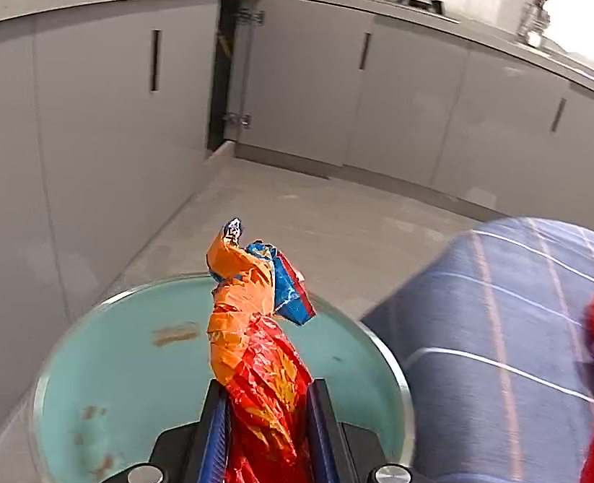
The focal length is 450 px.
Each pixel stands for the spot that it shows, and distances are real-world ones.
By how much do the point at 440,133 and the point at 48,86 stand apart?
148.0 centimetres

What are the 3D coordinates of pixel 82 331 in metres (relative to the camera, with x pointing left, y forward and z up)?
(0.138, 0.259, -0.056)

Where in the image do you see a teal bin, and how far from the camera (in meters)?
[114,373], 0.300 meters

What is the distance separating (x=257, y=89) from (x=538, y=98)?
1.135 metres

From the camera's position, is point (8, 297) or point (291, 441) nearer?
point (291, 441)

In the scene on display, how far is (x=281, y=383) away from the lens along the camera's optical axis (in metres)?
0.112

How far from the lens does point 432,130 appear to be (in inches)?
67.26

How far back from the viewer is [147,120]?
100.1cm

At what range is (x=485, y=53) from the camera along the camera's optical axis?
4.914ft

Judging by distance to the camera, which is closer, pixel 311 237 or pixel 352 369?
pixel 352 369

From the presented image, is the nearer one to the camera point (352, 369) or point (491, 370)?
point (491, 370)

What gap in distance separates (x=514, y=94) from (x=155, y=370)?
5.571ft

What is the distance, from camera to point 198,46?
45.28 inches

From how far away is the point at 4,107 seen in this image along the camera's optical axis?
0.524 metres

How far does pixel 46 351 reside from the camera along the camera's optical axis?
79.2 cm

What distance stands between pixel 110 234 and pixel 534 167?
161.5 centimetres

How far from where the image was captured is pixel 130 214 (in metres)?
1.049

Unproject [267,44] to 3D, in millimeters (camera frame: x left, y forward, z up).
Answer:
(106, 1648, 784)
